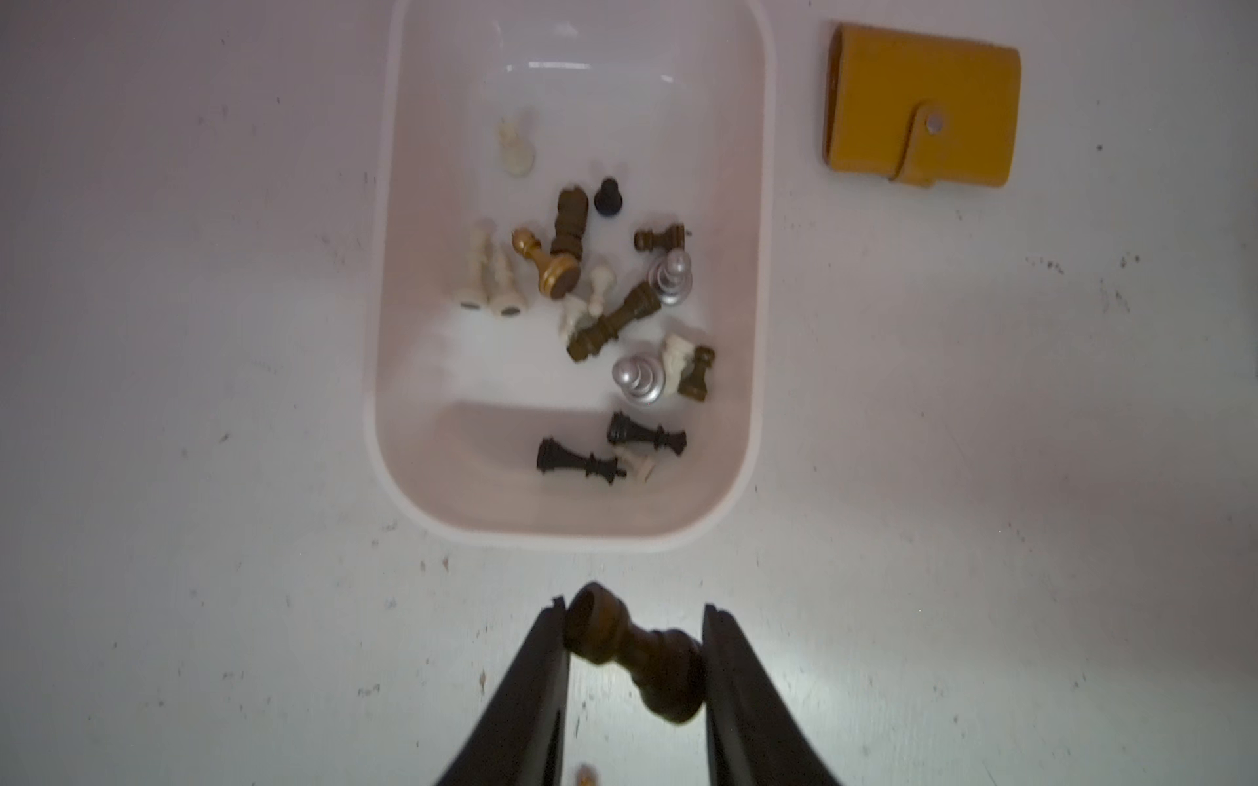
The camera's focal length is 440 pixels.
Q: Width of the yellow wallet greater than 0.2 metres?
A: nope
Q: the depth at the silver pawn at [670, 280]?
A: Depth: 0.236 metres.
